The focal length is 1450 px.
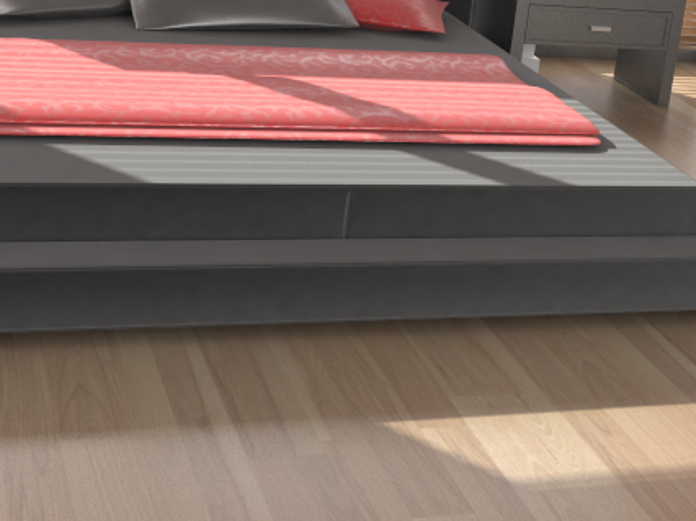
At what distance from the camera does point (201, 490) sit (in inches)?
102

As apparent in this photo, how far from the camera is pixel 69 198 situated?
3066 mm

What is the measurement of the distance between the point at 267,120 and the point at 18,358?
0.86 meters

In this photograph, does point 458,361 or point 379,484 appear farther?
point 458,361

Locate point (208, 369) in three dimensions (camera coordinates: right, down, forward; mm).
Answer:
(-280, 219, 3022)

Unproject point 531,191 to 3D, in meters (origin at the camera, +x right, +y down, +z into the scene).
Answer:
(0.43, -0.16, 3.36)

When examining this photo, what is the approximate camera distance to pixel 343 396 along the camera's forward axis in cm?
297

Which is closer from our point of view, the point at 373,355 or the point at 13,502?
the point at 13,502

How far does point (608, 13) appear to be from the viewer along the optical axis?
5.30 meters

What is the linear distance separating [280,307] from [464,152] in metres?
0.71

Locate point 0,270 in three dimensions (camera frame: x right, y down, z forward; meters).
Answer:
(-0.67, 0.01, 2.93)

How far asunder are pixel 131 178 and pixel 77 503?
0.84 m

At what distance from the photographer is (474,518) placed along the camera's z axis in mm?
2573

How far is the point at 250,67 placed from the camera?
4011 mm

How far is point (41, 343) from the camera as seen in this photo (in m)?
3.07

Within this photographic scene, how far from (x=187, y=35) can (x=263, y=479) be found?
210 cm

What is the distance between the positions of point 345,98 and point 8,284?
112 centimetres

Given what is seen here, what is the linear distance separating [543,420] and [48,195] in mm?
1110

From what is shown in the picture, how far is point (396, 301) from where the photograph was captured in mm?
3188

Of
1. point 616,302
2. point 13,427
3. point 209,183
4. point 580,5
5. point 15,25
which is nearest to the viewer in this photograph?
point 13,427

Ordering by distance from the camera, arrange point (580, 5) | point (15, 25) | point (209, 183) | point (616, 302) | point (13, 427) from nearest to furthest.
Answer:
point (13, 427)
point (209, 183)
point (616, 302)
point (15, 25)
point (580, 5)

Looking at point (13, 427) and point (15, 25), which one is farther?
point (15, 25)

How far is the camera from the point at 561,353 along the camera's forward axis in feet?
10.7
